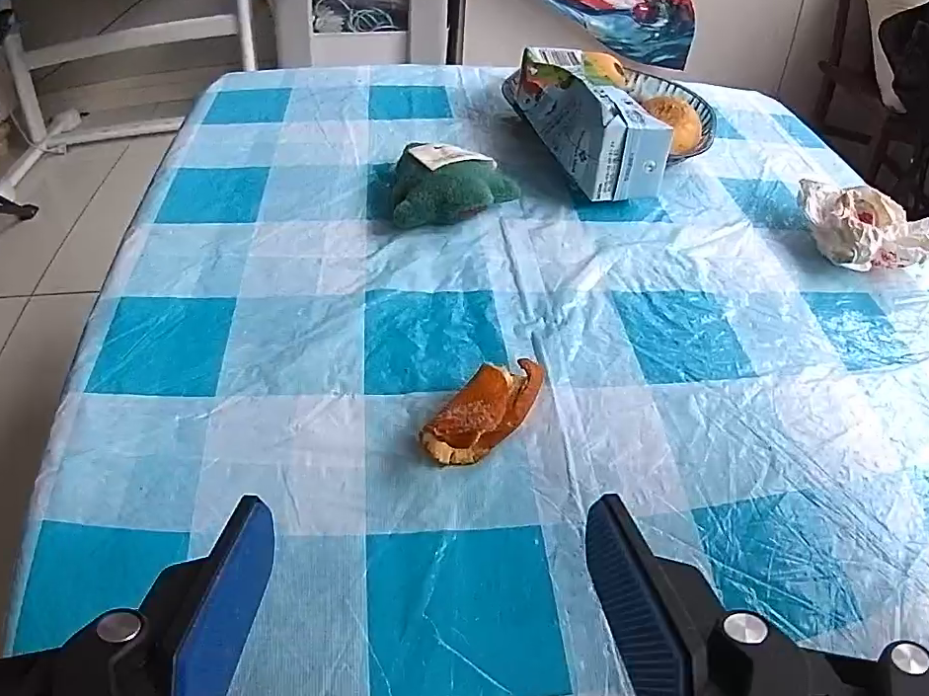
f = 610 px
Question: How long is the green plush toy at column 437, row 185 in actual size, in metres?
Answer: 0.060 metres

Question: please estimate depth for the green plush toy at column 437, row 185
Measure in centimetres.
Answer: 27.6 centimetres

